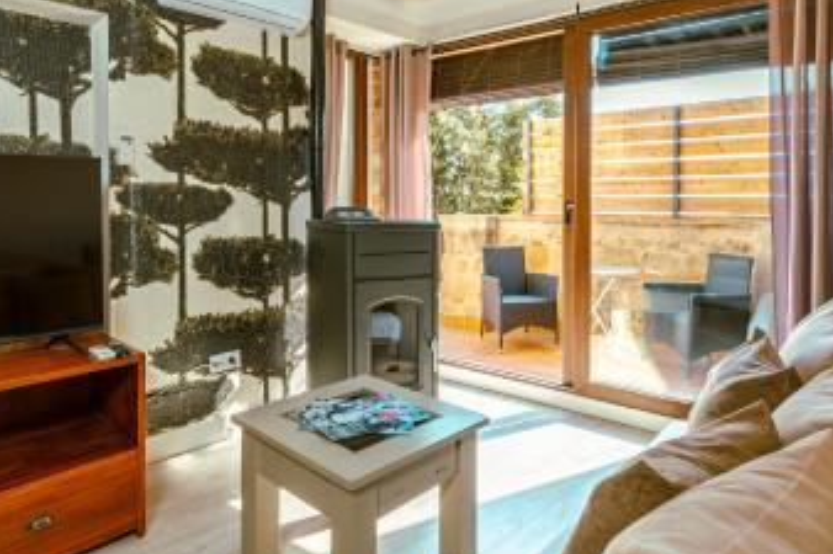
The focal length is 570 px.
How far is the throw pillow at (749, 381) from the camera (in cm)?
127.6
